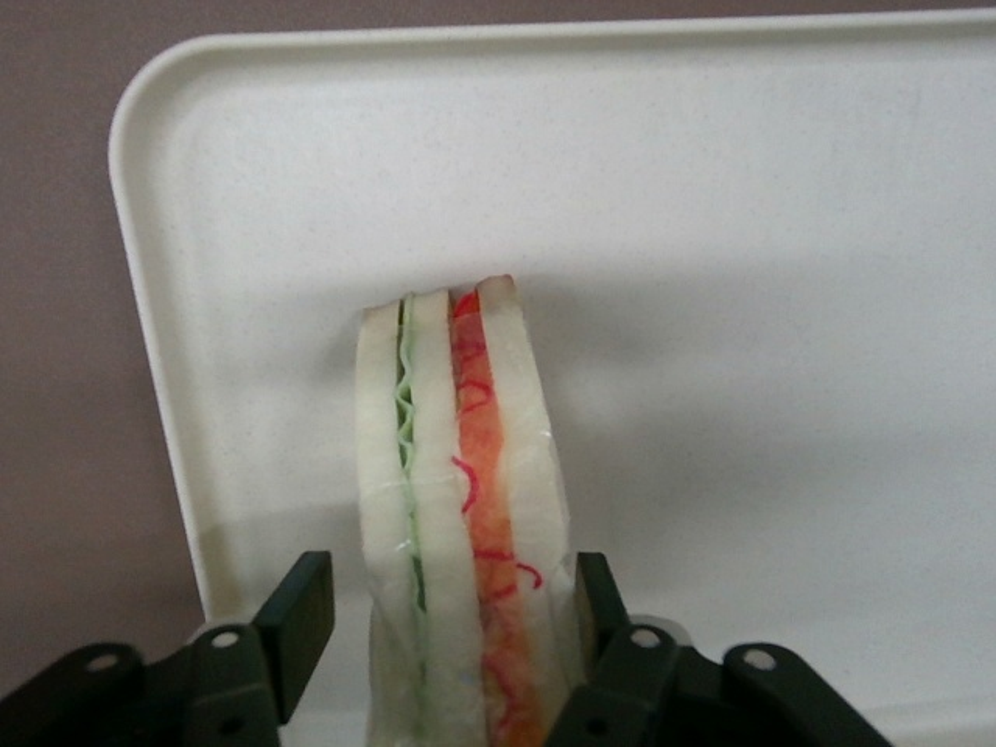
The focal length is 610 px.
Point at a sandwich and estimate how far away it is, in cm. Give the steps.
Pixel: (461, 498)
Edges: (360, 517), (566, 510)
Span in pixels = √((566 - 360)² + (517 - 510)²) = 206 px
Physical span ≈ 4.7 cm
Depth = focal length · physical span / span in pixels = 610 · 4.7 / 206 = 13.9 cm
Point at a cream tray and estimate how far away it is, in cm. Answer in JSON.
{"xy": [747, 234], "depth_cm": 18.9}
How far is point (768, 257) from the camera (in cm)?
19.1
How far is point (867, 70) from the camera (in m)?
0.18
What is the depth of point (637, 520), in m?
0.21
